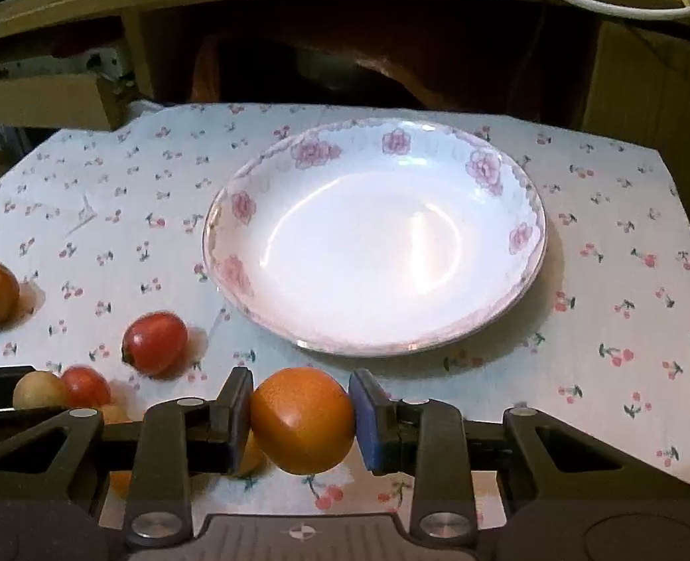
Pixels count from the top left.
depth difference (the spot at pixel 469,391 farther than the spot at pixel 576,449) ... 0.109 meters
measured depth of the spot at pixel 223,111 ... 0.359 meters
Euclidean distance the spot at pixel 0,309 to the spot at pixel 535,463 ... 0.261 meters
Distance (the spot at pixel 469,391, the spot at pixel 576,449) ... 0.111 meters
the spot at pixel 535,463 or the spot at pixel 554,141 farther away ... the spot at pixel 554,141
